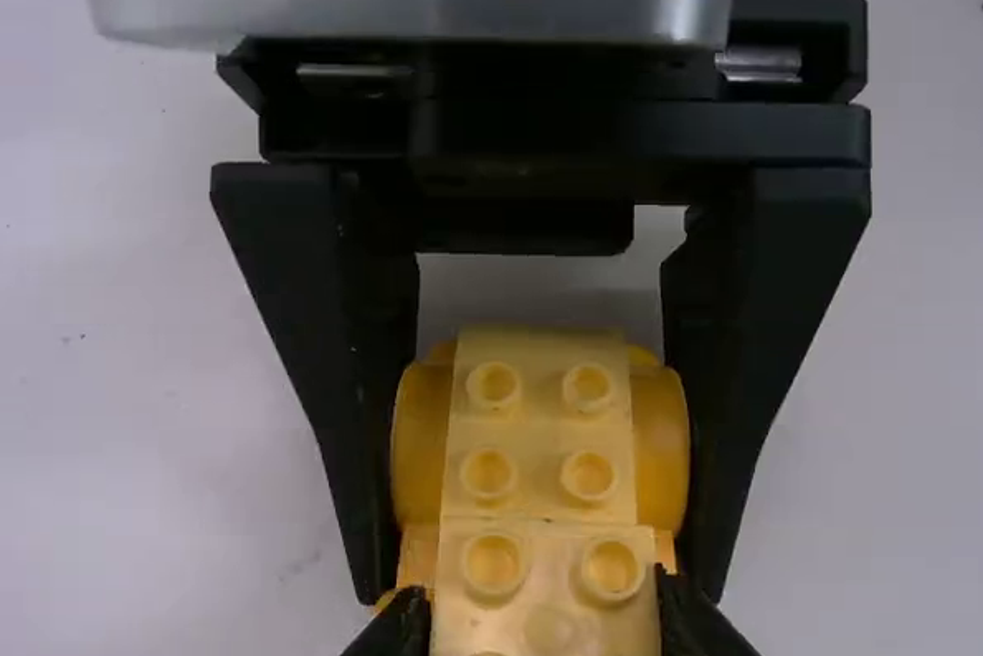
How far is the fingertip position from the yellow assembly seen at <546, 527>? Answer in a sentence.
Distance from the claw tips to the yellow assembly seen at <546, 527> is estimated at 0.5 in.
